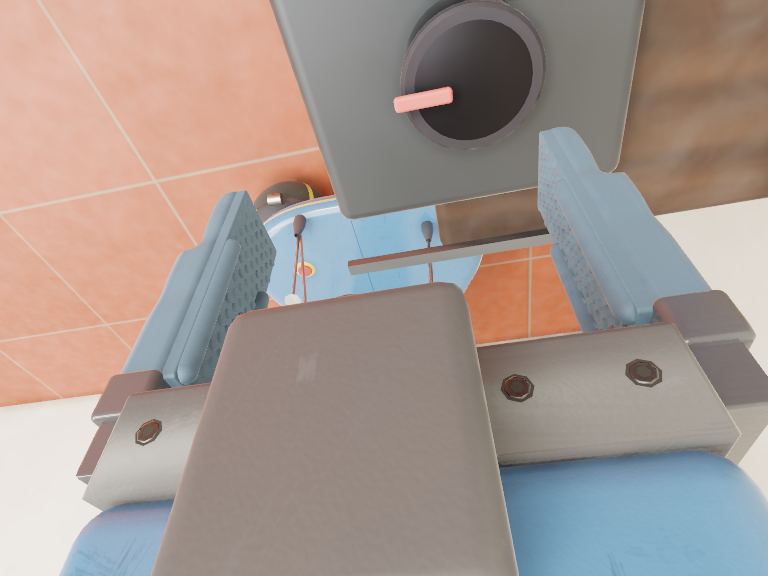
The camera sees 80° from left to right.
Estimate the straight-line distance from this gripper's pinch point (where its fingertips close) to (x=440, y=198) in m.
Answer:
0.18

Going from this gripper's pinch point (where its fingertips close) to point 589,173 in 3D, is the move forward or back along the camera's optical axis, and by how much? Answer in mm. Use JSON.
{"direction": "back", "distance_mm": 38}

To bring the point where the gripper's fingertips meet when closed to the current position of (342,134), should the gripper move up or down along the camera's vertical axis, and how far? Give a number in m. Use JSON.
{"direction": "up", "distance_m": 0.067}

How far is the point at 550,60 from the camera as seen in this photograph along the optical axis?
26.1 centimetres

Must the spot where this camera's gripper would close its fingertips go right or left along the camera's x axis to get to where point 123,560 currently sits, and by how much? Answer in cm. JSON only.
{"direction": "left", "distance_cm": 3.9}

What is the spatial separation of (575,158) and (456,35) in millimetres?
126

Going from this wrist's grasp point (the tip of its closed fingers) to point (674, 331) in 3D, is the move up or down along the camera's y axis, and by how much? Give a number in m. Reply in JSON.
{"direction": "down", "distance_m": 0.038}

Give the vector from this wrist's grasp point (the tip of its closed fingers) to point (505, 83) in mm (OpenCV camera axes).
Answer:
(58, -72, 73)

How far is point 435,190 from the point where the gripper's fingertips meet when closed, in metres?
0.17

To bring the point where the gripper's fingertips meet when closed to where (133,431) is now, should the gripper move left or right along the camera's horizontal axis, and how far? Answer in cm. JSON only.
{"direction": "left", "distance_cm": 4.6}

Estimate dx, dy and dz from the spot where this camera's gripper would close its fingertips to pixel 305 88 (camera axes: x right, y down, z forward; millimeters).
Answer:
(-50, -88, 117)

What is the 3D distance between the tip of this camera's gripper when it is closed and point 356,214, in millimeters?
183

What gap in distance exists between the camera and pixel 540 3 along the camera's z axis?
0.24 meters

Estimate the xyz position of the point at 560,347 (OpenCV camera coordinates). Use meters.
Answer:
(0.028, 0.009, 0.071)

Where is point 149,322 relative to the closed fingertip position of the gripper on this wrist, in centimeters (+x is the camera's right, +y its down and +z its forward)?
(-6.2, 3.9, -4.3)

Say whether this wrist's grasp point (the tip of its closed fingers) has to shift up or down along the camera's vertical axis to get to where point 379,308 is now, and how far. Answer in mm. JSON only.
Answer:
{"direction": "down", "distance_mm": 33}

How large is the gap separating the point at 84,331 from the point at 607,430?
1982 millimetres

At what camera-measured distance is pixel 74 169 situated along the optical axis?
1.21 m

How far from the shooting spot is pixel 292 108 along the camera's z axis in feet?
3.60

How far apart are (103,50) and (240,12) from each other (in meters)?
0.33
